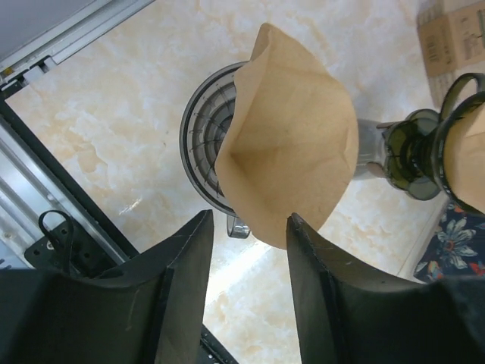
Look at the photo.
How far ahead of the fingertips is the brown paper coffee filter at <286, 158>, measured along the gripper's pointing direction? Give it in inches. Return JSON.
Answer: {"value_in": 2.3}
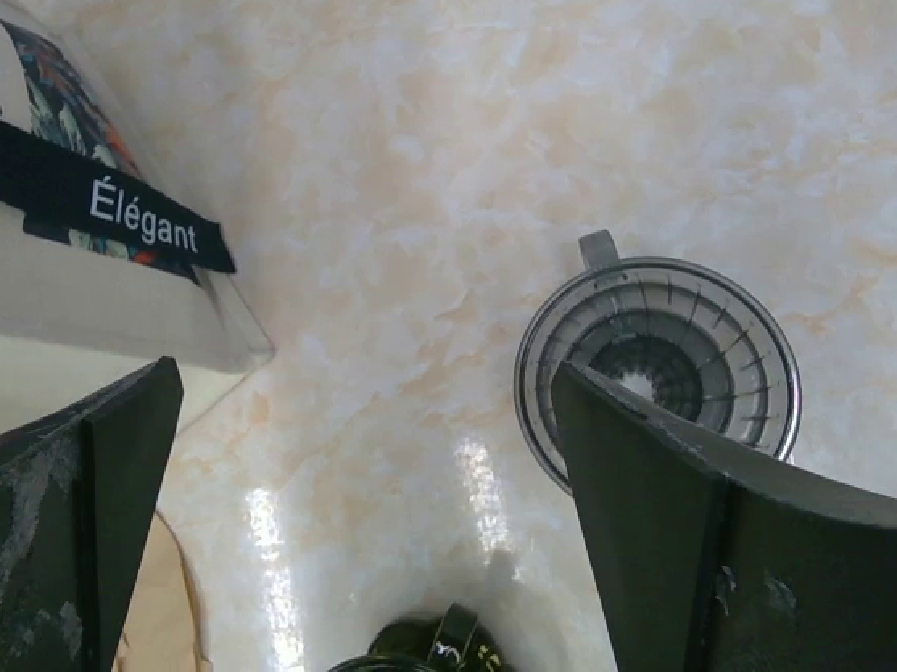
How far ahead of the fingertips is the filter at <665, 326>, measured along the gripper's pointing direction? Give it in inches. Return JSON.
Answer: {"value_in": 3.5}
